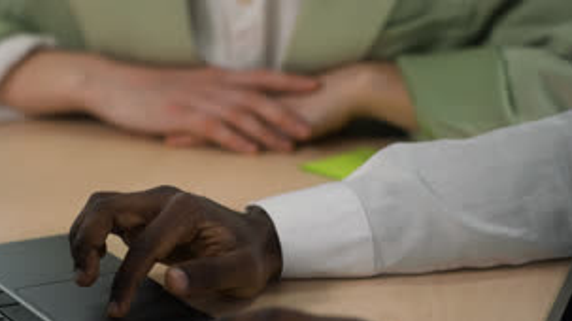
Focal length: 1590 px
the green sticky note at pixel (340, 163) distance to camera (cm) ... 150
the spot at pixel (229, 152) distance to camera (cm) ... 156
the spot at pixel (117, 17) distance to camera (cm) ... 166
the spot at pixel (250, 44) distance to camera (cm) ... 164
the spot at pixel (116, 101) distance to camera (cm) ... 162
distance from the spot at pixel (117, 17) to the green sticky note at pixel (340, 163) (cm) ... 31
